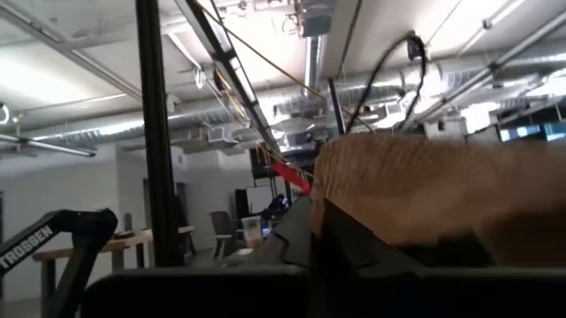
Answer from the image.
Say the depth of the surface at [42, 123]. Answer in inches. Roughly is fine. Roughly 167 inches
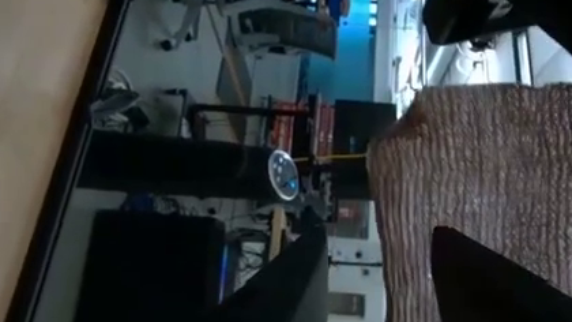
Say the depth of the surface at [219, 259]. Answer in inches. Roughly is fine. Roughly 83 inches
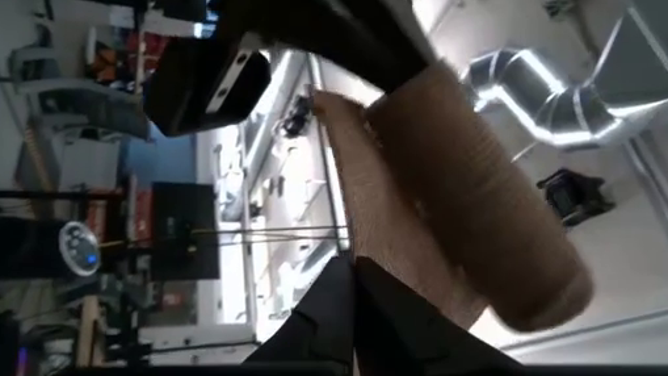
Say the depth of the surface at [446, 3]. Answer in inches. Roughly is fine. Roughly 124 inches
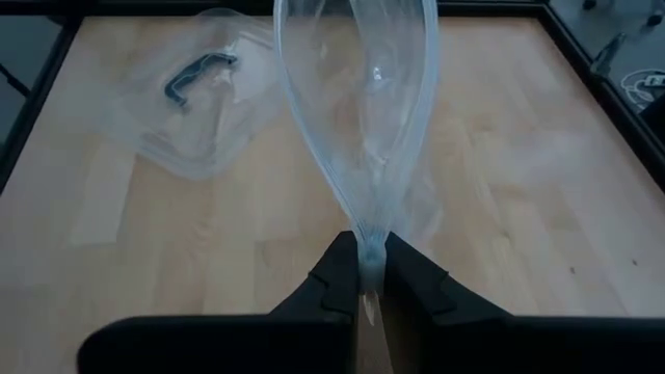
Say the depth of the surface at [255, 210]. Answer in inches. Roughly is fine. Roughly 13 inches
